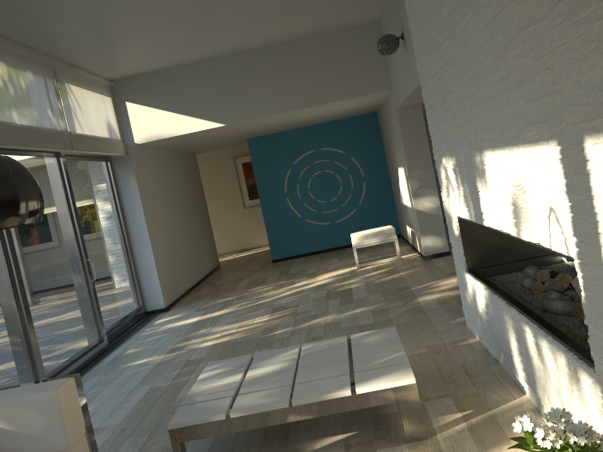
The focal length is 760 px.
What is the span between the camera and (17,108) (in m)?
6.60

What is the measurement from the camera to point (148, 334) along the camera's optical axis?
8394mm

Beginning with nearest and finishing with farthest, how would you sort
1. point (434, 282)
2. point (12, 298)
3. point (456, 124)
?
point (456, 124) → point (12, 298) → point (434, 282)

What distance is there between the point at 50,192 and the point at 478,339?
438 centimetres

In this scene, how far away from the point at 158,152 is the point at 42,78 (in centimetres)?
408

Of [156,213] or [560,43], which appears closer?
[560,43]

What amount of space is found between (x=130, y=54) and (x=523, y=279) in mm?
5446

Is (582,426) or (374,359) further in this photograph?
(374,359)

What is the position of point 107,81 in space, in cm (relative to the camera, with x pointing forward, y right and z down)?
(951, -242, -180)

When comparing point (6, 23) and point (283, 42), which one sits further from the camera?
point (283, 42)

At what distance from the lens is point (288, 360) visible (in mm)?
4468

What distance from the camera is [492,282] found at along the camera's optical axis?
459 centimetres

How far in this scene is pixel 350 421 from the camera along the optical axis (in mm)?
4090

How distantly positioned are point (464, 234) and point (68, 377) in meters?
2.81

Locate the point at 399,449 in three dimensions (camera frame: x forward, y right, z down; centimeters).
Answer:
(356, 46, 105)

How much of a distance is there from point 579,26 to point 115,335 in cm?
723

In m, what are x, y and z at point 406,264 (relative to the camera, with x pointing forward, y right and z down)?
(9.64, 1.33, 0.50)

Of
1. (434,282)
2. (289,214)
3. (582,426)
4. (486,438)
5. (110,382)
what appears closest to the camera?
(582,426)

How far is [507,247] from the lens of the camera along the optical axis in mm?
5182

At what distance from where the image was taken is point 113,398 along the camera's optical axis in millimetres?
5736

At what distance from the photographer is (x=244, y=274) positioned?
12424 millimetres

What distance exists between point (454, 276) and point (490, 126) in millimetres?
4612

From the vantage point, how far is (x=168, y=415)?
16.2 feet
